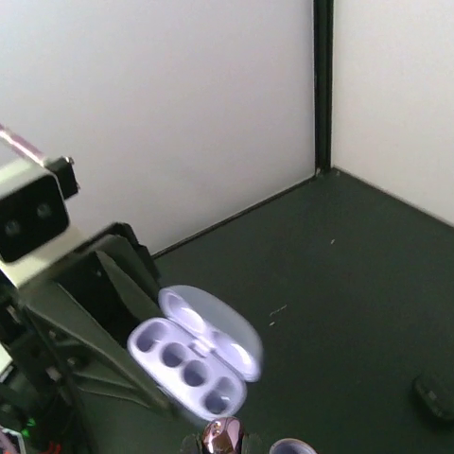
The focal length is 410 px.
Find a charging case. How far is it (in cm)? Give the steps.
Pixel: (201, 361)
Edges: (154, 318), (245, 386)
Apparent size = √((245 − 154)² + (386 − 318)²) = 114 px
Real size ≈ 5.6 cm
Distance from the camera = focal length × real size ÷ apparent size = 410 × 5.6 ÷ 114 = 20.1 cm
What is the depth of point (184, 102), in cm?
77.3
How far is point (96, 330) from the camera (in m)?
0.208
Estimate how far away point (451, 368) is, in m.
0.553
